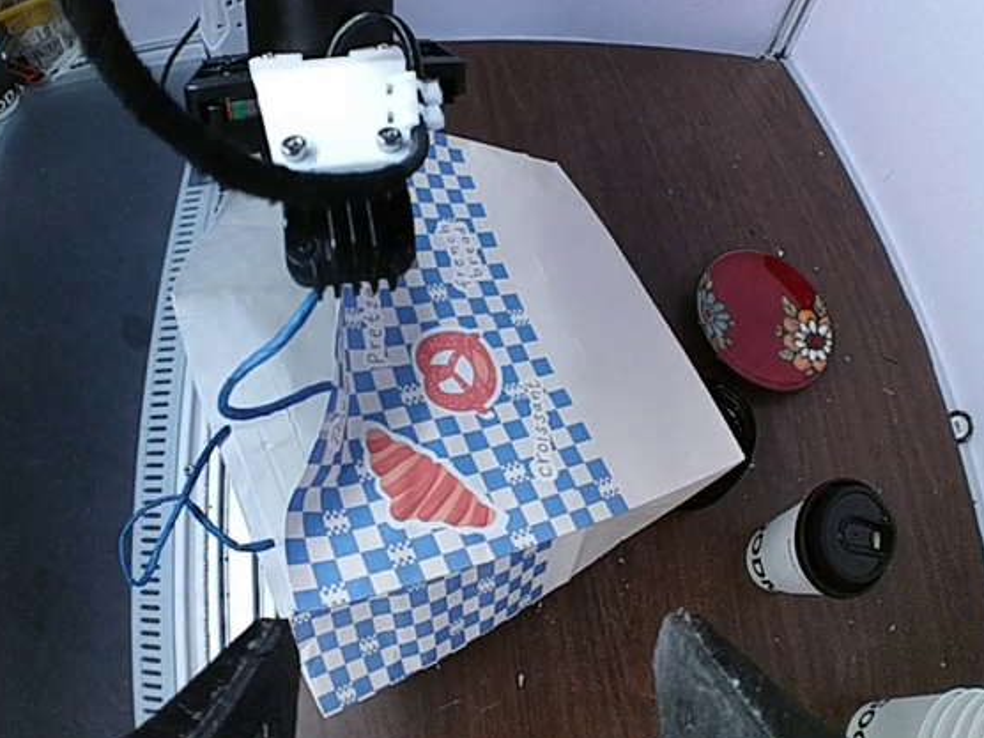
The black lid at (845, 528) — left of the gripper or not?

No

From the wrist camera, does the bag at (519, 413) show up left or right of the gripper?

right

How far away does the bag sit from the point where this was shot (cm)? Leave out the unit.

31.9

